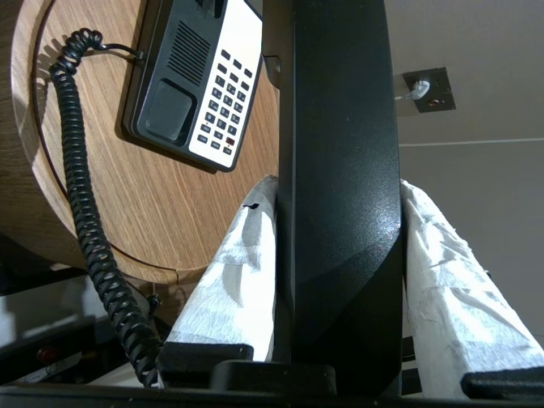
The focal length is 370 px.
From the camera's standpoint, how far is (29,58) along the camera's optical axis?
0.317m

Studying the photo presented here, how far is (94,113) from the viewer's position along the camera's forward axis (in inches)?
14.54

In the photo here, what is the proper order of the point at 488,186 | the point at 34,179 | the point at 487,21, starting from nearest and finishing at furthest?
the point at 34,179, the point at 487,21, the point at 488,186

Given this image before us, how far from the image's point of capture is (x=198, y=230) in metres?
0.482

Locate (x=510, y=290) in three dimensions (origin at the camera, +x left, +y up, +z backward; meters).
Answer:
(-0.576, -0.210, -0.832)

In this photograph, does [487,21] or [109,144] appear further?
[487,21]

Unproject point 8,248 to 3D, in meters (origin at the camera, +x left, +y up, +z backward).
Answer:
(0.568, -0.097, -0.842)

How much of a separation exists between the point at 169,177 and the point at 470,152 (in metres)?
0.837

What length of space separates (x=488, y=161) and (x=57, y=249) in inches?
37.98

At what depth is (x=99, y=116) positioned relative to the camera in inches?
14.70

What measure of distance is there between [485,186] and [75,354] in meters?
0.994

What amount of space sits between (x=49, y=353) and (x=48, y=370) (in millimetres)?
29

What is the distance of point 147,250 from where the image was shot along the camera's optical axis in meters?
0.420

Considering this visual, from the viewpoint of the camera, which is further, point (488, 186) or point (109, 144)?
point (488, 186)

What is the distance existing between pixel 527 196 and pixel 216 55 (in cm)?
82.9

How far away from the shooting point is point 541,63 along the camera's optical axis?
0.670 metres

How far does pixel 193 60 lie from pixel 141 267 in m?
0.230

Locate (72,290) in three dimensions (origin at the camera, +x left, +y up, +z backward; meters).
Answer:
(0.359, -0.157, -0.694)

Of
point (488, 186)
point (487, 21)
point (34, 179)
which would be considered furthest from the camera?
point (488, 186)

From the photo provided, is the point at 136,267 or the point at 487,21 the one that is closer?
the point at 136,267

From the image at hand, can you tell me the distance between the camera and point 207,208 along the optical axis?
49.5 centimetres

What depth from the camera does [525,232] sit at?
844 millimetres

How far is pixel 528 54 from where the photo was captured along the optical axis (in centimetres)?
65.7
